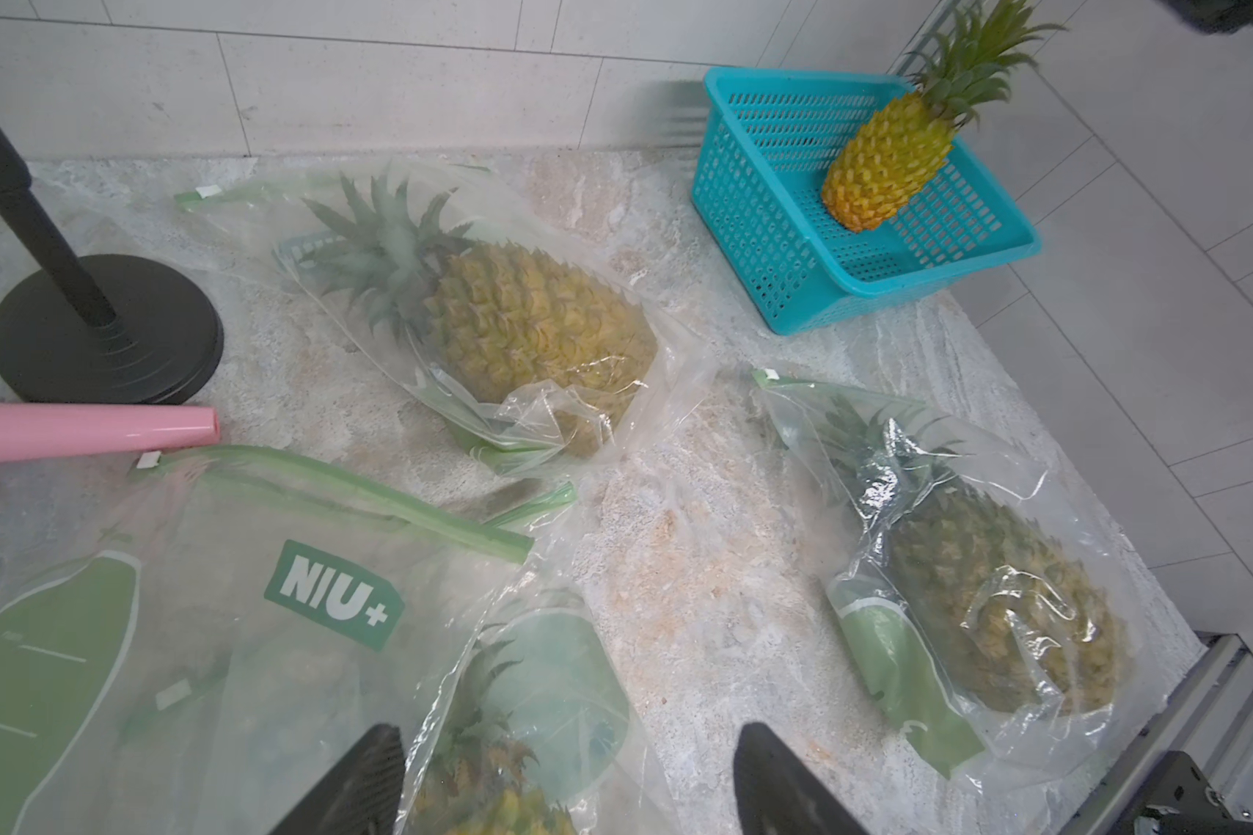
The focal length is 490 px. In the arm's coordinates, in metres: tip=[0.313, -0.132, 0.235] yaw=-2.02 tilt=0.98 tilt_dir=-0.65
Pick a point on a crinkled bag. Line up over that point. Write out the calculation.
Crinkled bag: at (1008, 608)
Going straight down, the gripper lands at: (461, 735)
Gap right in the image ≈ 0.323 m
Gap up in the image ≈ 0.066 m
Image right, in the arm's axes = (cos(yaw), sin(yaw)) = (cos(-2.02), sin(-2.02)) = (-0.434, -0.901)
Image up, in the arm's axes = (-sin(yaw), cos(yaw)) = (0.901, -0.434)
Move = gap right · image right + gap up · image up = 0.323 · (-0.434, -0.901) + 0.066 · (0.901, -0.434) = (-0.081, -0.320) m
Goal = tip + move = (0.313, -0.132) + (-0.081, -0.320) = (0.232, -0.452) m
Distance to move = √((-0.081)² + (-0.320)²) = 0.330 m
Lined up already (within 0.02 m)? 0.330 ≥ 0.02, so no
